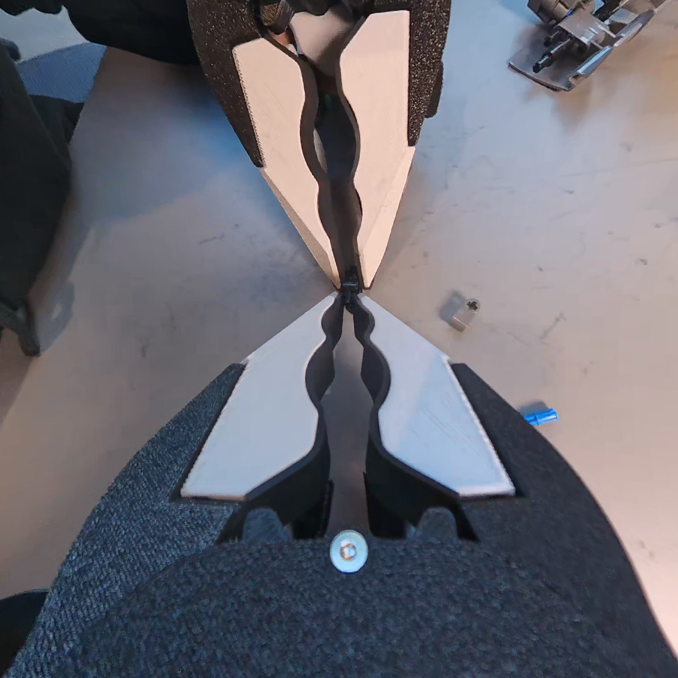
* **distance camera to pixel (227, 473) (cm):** 7
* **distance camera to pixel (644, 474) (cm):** 13
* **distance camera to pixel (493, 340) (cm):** 15
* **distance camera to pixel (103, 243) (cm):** 22
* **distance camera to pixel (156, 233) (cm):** 21
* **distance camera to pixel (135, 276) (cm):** 21
